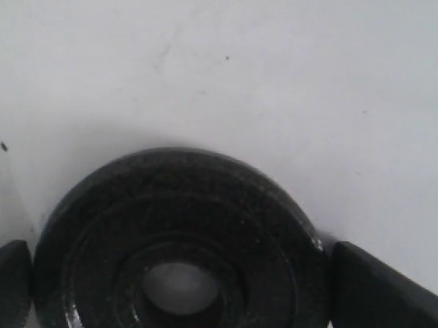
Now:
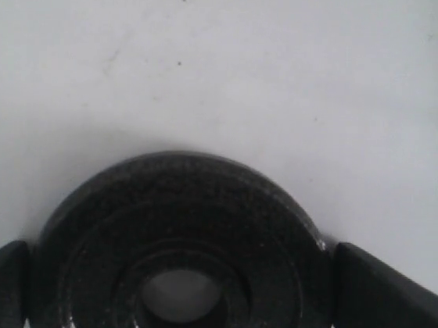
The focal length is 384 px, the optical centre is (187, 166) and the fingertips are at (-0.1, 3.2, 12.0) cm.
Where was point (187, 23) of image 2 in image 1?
[234, 23]
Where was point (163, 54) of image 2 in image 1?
[209, 52]
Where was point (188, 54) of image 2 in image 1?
[233, 51]
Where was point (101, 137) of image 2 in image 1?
[147, 132]
